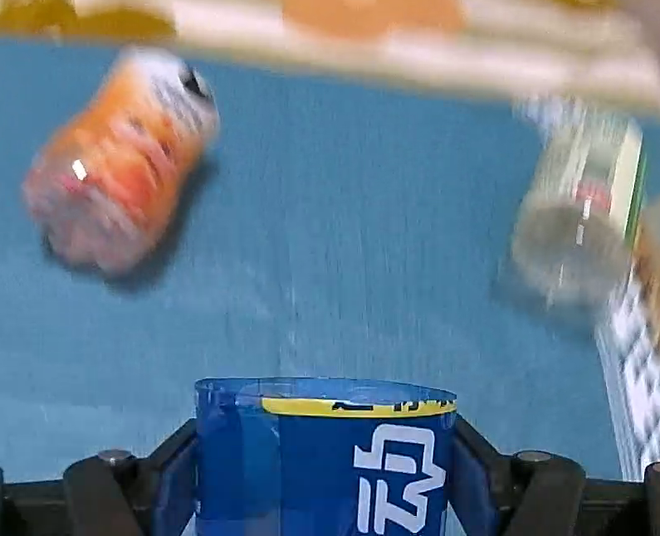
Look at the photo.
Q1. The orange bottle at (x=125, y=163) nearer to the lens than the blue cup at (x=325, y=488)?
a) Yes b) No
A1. b

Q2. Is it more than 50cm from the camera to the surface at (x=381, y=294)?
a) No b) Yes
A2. a

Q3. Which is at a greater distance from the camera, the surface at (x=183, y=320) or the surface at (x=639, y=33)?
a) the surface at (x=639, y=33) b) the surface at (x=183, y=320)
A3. a

